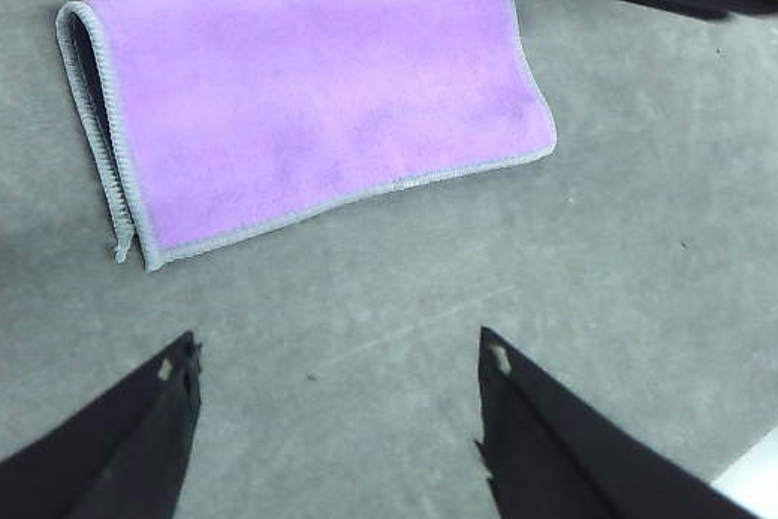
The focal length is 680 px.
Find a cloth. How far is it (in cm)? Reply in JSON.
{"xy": [246, 109], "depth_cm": 31.1}
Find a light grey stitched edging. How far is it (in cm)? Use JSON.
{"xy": [108, 142], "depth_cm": 28.2}
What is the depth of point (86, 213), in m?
0.27
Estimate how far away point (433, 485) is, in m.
0.31
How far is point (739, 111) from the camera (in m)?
0.54
